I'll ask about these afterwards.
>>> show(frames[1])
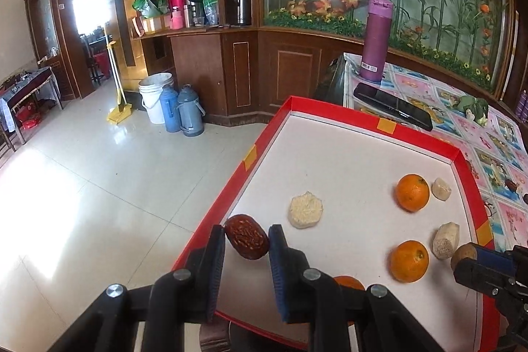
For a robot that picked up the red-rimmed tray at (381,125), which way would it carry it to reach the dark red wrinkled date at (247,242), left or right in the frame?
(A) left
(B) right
(A)
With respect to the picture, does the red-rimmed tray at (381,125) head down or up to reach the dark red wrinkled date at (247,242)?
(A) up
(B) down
(B)
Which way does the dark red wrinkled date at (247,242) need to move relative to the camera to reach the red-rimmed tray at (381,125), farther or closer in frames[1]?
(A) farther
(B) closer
(A)
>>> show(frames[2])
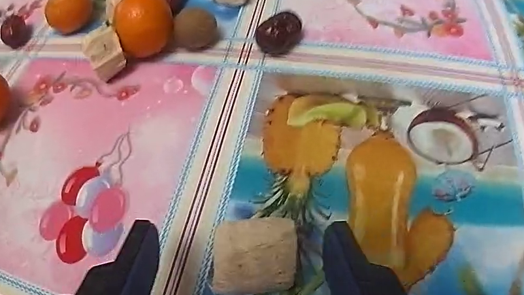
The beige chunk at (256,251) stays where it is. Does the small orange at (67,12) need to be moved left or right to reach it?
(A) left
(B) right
(B)
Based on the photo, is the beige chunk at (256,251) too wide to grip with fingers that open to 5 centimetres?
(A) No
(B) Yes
(A)
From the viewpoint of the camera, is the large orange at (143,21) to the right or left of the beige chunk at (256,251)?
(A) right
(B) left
(B)
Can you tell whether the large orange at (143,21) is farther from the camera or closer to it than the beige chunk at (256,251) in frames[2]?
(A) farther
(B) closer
(A)
